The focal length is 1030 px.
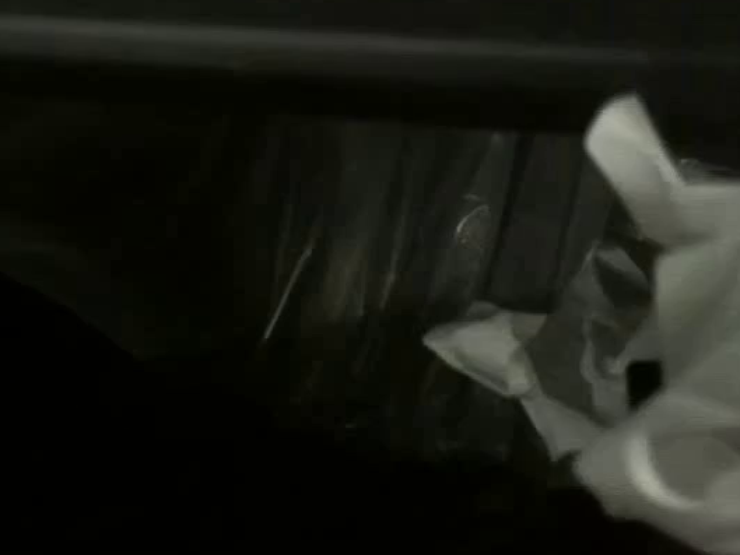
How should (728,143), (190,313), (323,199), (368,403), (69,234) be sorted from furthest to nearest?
(368,403), (323,199), (190,313), (69,234), (728,143)

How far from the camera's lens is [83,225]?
1.110 feet

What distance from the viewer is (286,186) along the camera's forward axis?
16.64 inches

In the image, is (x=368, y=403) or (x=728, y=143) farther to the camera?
(x=368, y=403)

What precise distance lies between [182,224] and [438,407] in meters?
0.18

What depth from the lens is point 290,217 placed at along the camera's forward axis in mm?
425

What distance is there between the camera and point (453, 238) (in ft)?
1.63

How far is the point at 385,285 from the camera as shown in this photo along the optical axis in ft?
1.55

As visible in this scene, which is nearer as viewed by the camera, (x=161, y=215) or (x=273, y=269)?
(x=161, y=215)

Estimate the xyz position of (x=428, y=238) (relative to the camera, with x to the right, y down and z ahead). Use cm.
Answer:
(2.8, -1.8, 48.7)

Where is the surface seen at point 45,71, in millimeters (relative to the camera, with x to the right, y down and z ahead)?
(-43, -28, 152)

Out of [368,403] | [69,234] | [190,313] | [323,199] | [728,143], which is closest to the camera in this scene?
[728,143]

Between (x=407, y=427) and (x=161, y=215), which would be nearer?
(x=161, y=215)

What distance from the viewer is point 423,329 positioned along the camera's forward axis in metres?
0.49

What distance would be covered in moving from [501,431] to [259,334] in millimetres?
138

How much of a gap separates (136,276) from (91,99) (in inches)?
8.34

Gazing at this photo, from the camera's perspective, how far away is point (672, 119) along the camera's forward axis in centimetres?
11.6

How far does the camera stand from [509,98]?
0.12 m

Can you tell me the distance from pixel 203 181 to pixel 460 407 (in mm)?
184

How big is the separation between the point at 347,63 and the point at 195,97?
0.090ft

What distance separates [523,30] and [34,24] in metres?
0.07

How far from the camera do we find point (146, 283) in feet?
1.23

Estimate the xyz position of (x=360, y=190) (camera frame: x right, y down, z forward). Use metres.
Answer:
(-0.003, -0.038, 0.455)
